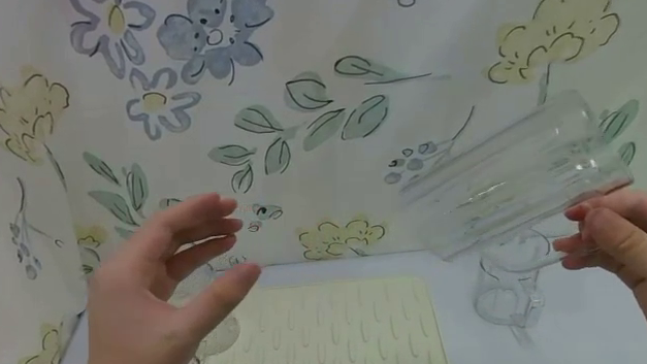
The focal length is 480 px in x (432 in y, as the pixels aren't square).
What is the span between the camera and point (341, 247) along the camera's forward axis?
749mm

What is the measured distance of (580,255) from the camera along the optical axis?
0.331 meters

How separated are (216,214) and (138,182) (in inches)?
12.57

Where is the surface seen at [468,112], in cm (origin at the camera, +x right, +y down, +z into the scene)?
(17.2, -9.0, 59.2)

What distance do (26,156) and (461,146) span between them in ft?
1.680

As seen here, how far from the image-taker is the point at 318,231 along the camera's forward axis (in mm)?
726

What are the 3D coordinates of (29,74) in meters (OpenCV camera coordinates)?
(-0.298, -0.118, 0.522)

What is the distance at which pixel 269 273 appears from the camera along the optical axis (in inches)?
29.75

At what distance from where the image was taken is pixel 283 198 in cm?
67.5

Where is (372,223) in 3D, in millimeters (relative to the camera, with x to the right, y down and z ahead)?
(72, 68, 708)

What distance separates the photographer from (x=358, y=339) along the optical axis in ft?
2.025

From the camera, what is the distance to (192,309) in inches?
11.13

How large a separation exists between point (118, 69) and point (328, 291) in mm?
416

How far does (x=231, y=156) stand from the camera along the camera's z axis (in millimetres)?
631

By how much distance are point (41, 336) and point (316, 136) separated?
45.0 cm

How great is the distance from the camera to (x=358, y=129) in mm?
612
